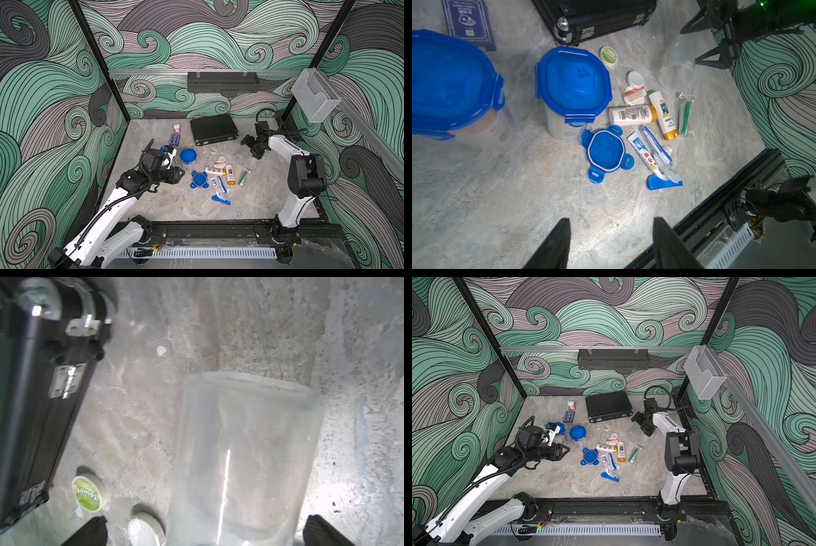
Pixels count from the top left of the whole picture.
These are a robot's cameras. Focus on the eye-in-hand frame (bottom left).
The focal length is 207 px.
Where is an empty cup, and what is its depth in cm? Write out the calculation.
Pixel: (242, 467)
Endpoints: (174, 481), (304, 497)
Size in the image = sqrt((304 - 174)^2 + (497 - 481)^2) = 131 px
Real size ≈ 10.8 cm
Depth = focal length * real size / size in the image = 207 * 10.8 / 131 = 17.1 cm
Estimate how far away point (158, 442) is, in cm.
19.1
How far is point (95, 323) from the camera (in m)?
0.15
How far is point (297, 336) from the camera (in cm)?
12.7
